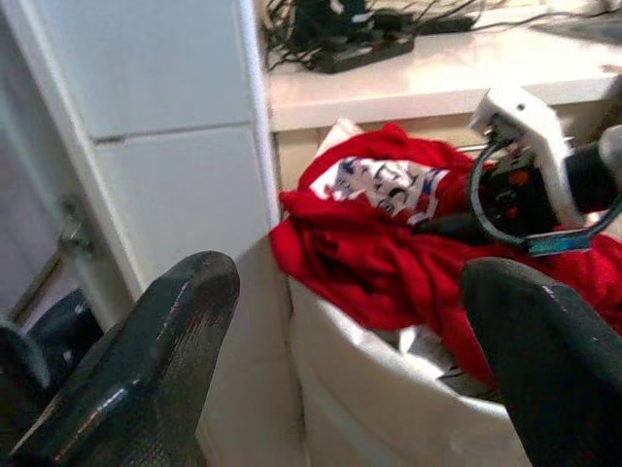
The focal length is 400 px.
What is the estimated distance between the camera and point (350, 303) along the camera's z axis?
31.7 centimetres

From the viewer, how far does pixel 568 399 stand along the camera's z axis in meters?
0.063

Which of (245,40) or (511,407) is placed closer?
(511,407)

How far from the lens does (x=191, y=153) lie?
319mm

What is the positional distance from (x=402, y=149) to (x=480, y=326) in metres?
0.381

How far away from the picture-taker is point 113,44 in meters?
0.263

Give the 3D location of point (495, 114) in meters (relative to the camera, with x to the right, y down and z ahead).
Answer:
(0.119, -0.078, 0.261)

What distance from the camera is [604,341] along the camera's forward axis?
62 millimetres

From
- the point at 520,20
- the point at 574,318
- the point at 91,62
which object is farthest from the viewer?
the point at 520,20

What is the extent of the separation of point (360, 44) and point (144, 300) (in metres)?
0.744

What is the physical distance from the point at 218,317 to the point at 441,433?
10.06 inches

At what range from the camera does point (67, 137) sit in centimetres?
29.3

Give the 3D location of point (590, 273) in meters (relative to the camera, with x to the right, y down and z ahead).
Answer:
(0.209, 0.031, 0.297)

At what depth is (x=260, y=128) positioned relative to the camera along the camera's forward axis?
0.314 m

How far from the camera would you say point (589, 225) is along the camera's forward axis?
9.83 inches

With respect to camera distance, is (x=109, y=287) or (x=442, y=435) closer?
(x=442, y=435)

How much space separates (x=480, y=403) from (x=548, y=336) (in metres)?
0.213

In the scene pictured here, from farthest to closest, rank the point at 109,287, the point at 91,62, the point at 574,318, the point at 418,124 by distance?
the point at 418,124 > the point at 109,287 > the point at 91,62 > the point at 574,318

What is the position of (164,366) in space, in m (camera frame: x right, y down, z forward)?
(-0.024, 0.021, 0.062)

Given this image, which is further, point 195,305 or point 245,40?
point 245,40

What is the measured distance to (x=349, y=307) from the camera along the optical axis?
1.039 feet

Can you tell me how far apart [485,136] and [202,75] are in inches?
8.09

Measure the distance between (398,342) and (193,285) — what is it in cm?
24.4
